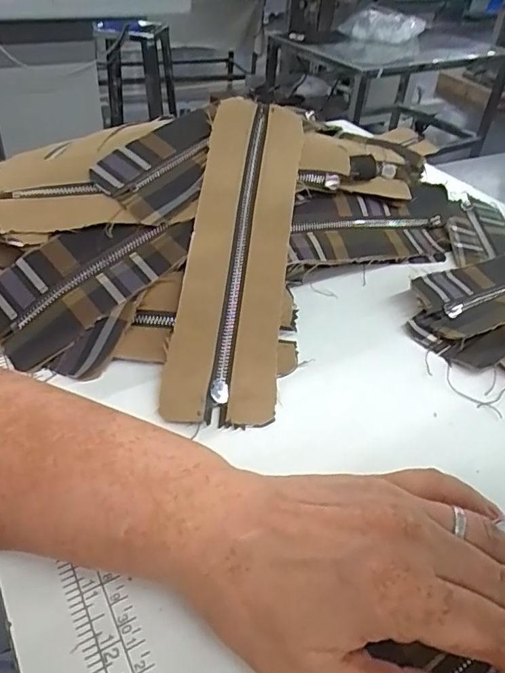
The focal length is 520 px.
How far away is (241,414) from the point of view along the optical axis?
301 mm

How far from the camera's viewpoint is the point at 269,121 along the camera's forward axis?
1.303 ft

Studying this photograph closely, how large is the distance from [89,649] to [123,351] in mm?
167

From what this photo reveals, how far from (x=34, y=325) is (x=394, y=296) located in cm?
25.9

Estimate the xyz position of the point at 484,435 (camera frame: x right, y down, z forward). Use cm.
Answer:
(13.6, 5.8, 30.3)

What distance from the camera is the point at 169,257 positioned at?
0.351m

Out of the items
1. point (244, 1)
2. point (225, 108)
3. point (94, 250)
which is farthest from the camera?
point (244, 1)

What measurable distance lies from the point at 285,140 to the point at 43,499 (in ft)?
0.972

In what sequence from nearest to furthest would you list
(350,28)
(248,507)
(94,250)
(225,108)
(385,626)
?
(385,626), (248,507), (94,250), (225,108), (350,28)

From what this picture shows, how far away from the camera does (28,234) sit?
334 millimetres

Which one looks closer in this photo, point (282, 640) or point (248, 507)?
point (282, 640)

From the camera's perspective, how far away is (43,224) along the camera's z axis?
1.106 feet

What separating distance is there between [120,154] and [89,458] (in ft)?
0.786

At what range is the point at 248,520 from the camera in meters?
0.204

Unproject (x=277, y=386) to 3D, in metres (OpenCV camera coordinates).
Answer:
(0.016, 0.031, 0.320)

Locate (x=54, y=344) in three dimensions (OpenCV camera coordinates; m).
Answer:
(-0.123, 0.005, 0.321)

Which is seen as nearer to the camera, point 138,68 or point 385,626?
point 385,626

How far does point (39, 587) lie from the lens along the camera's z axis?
0.727ft

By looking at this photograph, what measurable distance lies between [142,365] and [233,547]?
0.512 ft

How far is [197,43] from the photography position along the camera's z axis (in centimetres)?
259.5

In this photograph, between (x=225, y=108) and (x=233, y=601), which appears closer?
(x=233, y=601)

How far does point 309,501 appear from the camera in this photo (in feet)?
0.695

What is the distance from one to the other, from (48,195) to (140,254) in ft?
0.243
